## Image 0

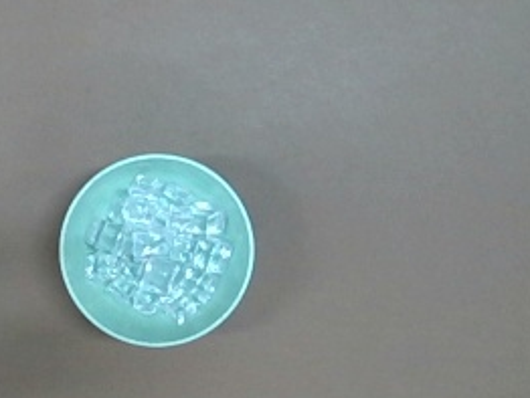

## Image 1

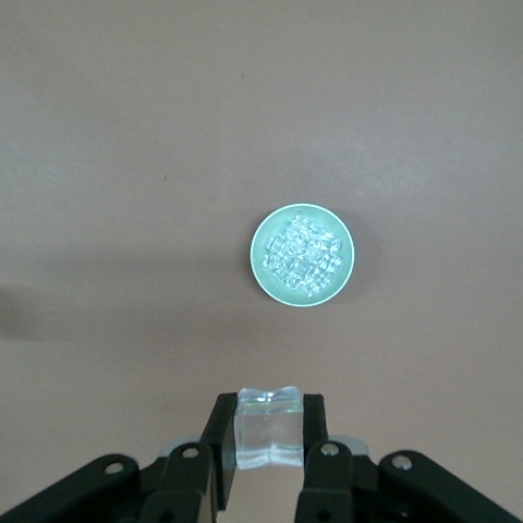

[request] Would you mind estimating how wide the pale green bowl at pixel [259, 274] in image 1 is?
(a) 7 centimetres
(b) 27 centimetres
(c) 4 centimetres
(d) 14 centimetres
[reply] (d)
